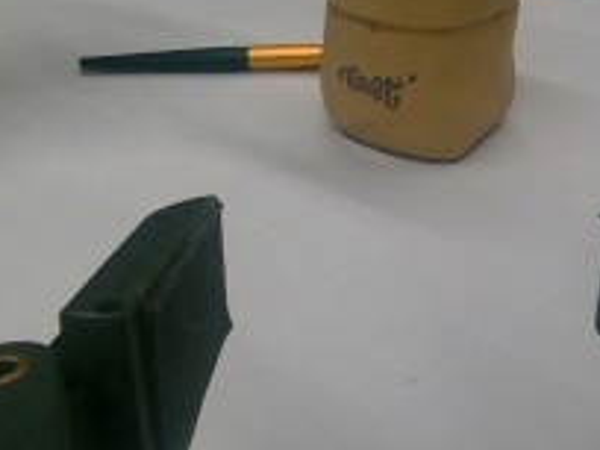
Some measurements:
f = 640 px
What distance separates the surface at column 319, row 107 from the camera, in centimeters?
31 centimetres
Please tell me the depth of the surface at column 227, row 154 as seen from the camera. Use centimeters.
29 centimetres
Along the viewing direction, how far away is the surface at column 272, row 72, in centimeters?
35 centimetres
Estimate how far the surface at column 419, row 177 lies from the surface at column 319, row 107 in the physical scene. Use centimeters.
8 centimetres
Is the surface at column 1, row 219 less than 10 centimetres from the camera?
no
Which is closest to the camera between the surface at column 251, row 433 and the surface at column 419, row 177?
the surface at column 251, row 433
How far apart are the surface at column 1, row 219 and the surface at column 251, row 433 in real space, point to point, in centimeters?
15 centimetres
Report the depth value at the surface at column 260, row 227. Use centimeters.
24 centimetres
